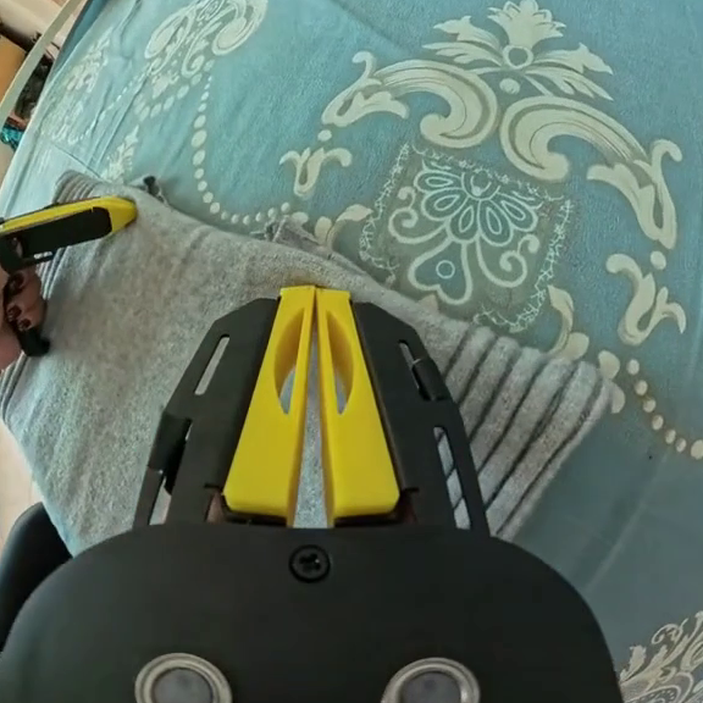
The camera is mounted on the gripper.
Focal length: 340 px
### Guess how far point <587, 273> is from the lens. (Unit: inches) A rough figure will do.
About 6 inches from the camera.

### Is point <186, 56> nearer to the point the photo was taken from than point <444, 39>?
no

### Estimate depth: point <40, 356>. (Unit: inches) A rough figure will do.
11 inches or so.

